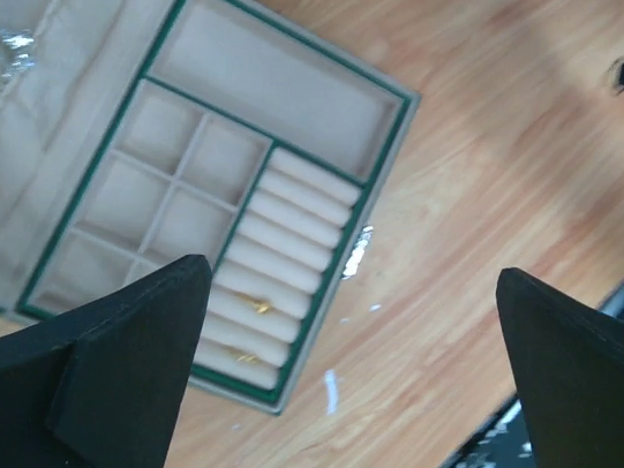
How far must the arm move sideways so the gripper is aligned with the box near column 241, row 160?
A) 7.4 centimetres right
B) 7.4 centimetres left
B
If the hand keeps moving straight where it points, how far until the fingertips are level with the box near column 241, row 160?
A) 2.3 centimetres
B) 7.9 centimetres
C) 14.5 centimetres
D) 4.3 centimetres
C
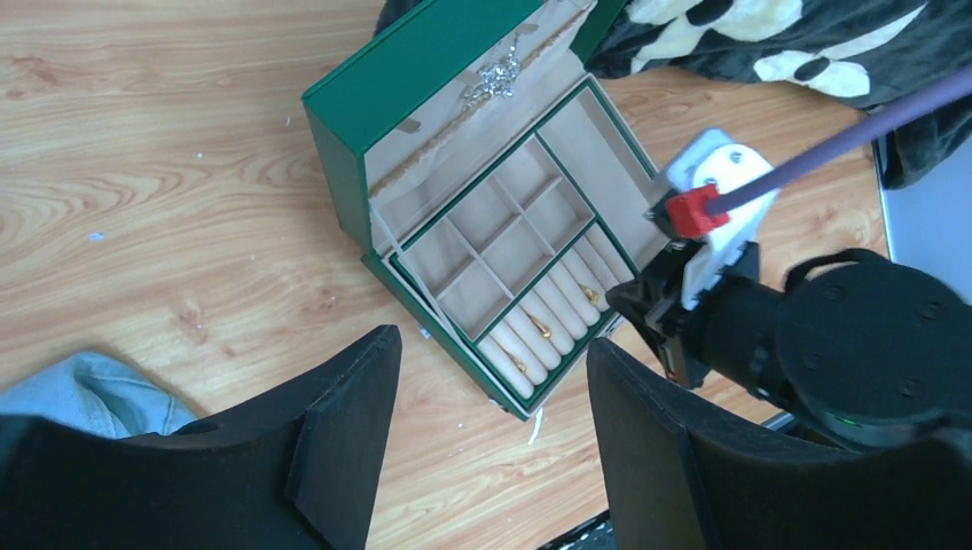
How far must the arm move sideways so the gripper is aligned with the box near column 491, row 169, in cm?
0.6 centimetres left
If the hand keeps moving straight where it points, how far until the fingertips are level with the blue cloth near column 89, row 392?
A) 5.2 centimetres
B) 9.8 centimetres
A
